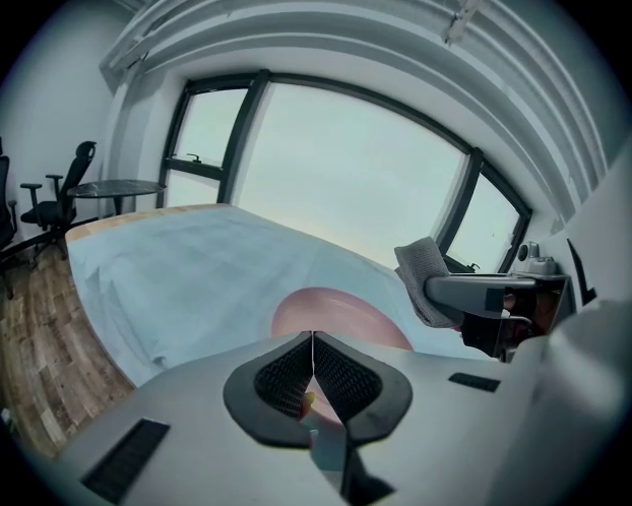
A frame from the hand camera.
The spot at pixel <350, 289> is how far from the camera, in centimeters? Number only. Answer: 41.7
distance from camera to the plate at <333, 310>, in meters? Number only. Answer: 0.299
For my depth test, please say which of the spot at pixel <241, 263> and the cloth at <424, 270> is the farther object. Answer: spot at pixel <241, 263>
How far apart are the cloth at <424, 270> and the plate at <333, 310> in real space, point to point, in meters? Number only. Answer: 0.200
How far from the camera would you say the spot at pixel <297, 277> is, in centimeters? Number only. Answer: 36.9
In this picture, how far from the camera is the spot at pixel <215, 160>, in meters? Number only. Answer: 1.062
